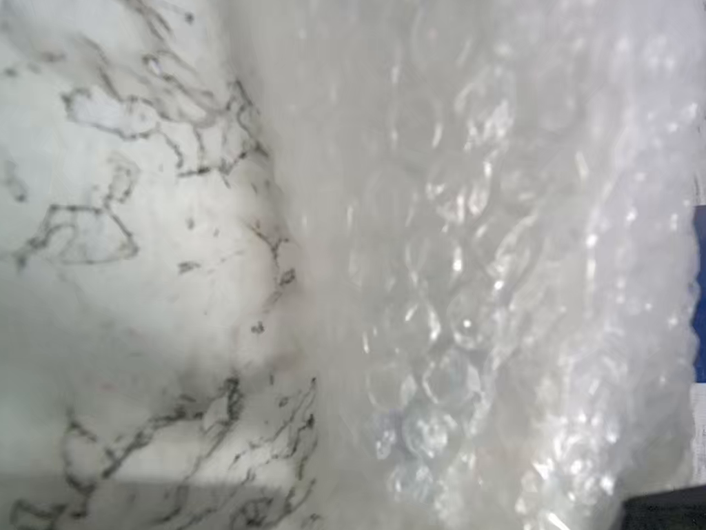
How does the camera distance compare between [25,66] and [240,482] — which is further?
[240,482]

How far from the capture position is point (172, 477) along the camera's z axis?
0.269 ft

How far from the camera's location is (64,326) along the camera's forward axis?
7.2 centimetres

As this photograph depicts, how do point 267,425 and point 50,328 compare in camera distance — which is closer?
point 50,328

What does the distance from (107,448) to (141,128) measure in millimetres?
50

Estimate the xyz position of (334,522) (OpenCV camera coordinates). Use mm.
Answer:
(-4, 57, 105)

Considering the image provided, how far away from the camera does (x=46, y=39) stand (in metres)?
0.073

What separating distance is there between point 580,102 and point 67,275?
7.9 centimetres

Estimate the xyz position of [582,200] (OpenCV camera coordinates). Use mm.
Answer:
(34, -9, 67)

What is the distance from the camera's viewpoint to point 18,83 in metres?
0.070

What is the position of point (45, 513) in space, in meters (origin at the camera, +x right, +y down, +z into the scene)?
(-0.046, 0.035, 0.069)

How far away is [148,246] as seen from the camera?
0.266 ft

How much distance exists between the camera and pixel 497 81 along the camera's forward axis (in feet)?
0.222

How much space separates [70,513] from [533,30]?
95mm

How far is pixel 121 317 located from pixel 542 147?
0.070 meters

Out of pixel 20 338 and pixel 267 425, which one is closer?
pixel 20 338

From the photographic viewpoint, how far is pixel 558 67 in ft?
0.212

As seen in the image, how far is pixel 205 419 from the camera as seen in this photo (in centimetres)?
8.7

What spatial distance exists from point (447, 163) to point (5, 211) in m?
0.065

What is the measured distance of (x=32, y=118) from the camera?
0.232ft
